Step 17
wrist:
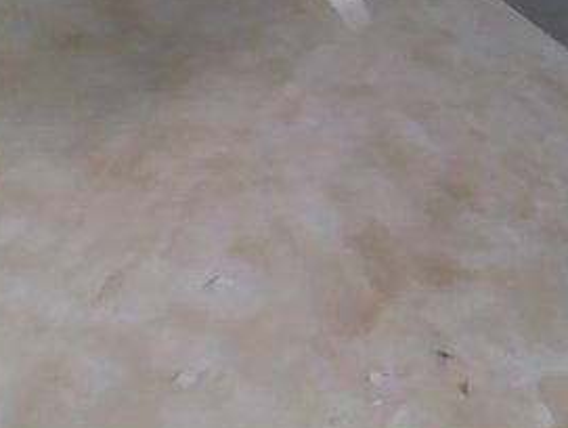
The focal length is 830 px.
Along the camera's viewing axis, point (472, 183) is 46 cm out.
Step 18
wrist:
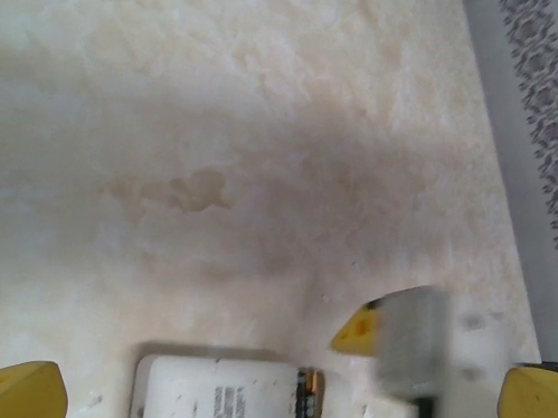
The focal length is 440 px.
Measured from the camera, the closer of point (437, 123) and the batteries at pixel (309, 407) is the batteries at pixel (309, 407).
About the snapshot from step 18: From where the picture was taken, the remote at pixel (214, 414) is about 22 cm away.
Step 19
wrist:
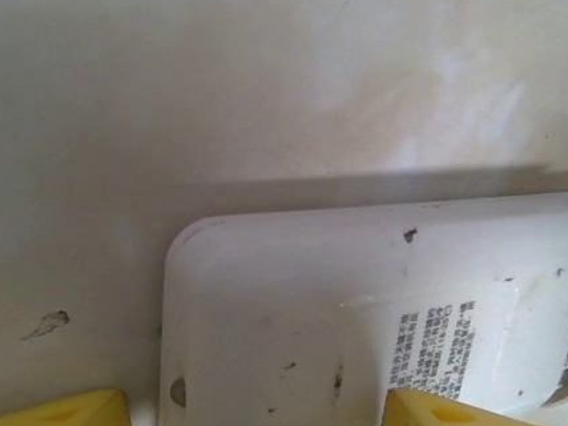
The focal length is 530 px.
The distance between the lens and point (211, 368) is 8 cm.
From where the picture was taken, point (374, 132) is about 10 cm away.
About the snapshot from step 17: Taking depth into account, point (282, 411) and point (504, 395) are 11 cm apart.
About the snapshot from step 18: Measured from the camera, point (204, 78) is 29 cm away.
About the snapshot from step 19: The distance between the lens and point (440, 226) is 9 cm.
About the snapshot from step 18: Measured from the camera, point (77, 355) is 20 cm away.
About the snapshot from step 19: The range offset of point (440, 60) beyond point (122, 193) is 2 cm.
